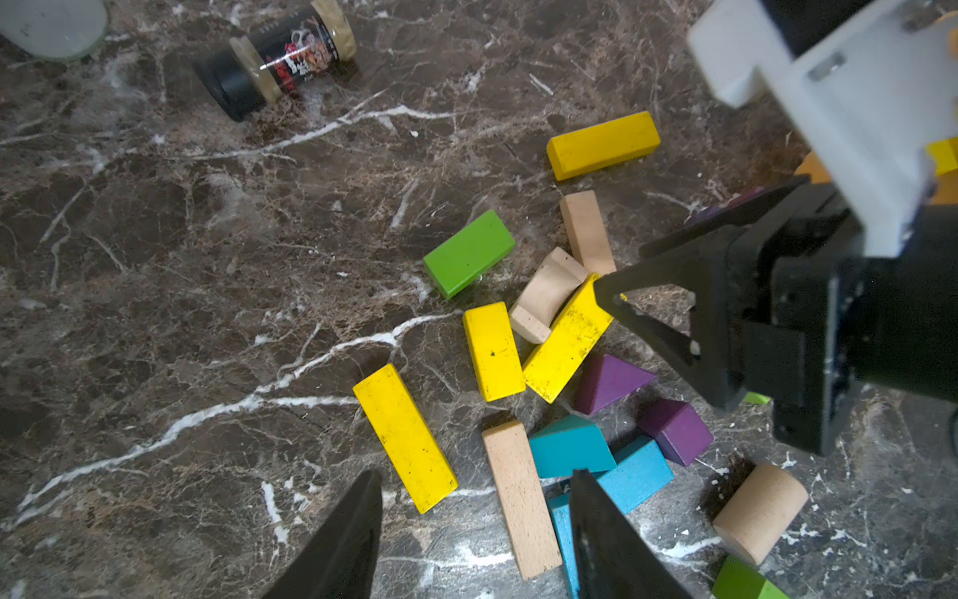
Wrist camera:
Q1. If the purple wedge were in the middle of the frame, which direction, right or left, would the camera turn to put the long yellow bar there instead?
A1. Left

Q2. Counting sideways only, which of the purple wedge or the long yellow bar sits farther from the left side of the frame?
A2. The purple wedge

